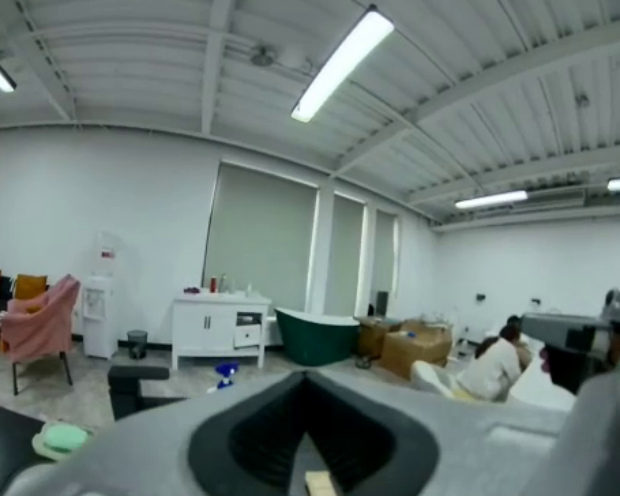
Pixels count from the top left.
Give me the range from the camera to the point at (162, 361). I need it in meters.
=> The point at (162, 361) sits about 1.612m away.
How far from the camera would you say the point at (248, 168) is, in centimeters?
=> I'd estimate 269.7cm.
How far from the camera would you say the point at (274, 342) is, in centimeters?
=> Looks like 251.2cm.
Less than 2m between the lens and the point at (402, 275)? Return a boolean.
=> False
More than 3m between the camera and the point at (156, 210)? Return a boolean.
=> False
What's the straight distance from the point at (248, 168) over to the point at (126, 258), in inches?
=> About 75.4in.
